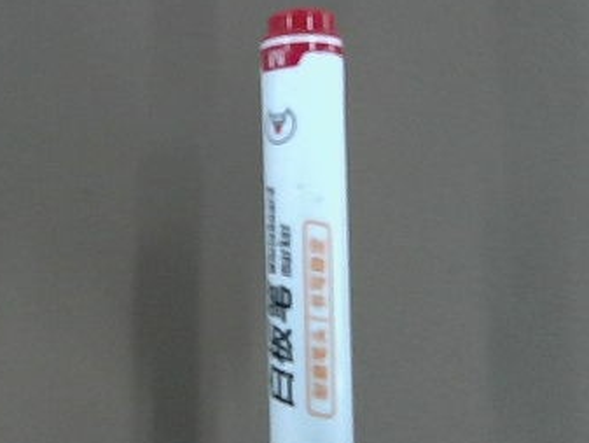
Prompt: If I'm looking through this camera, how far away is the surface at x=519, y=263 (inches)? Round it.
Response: Depth: 9 in.

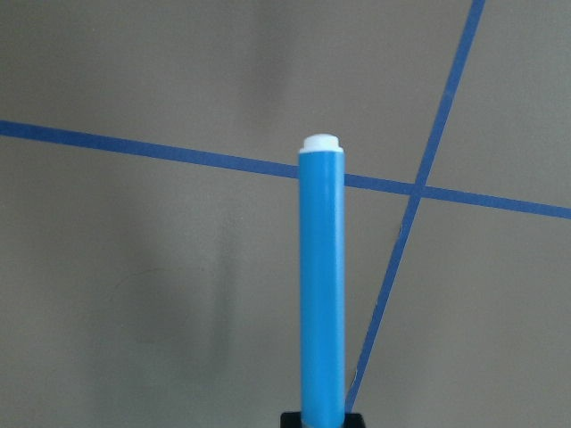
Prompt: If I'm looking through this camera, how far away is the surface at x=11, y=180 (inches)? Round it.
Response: Depth: 11 in.

